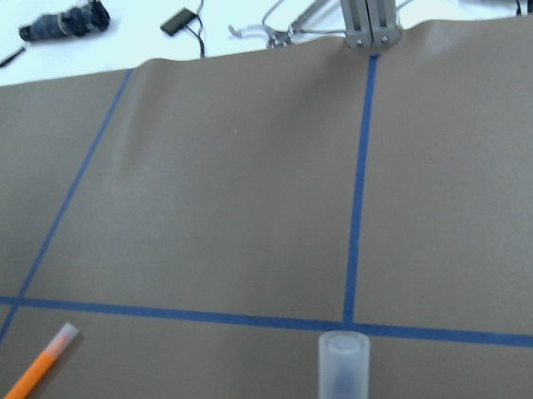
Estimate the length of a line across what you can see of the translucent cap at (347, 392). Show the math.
Real size ≈ 1.9 cm
Edge pixels: (319, 392), (367, 392)
Apparent size = 367 - 319 = 48 px
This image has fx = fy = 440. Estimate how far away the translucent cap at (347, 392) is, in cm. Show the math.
Depth = focal length · real size / apparent size = 440 · 1.9 / 48 = 17.4 cm
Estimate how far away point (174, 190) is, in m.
0.547
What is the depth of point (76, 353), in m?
0.461
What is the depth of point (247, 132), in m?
0.565
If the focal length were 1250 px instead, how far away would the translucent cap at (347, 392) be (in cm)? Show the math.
Depth = focal length · real size / apparent size = 1250 · 1.9 / 48 = 49.5 cm
